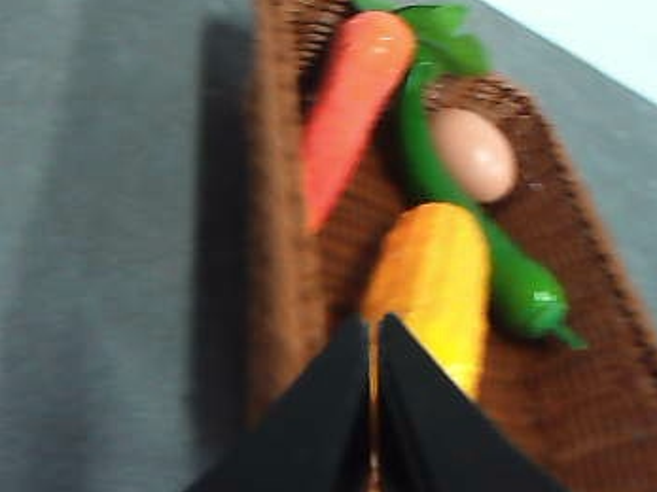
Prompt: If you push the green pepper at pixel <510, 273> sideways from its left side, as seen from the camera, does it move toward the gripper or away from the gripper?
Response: away from the gripper

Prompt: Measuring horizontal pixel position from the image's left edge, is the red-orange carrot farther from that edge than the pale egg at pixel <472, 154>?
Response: no

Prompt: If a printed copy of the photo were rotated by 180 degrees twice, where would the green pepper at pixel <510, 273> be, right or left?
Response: right

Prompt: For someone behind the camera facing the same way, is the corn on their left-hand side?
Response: no

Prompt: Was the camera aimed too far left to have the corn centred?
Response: yes

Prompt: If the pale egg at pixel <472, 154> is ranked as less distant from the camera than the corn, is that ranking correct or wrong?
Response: wrong

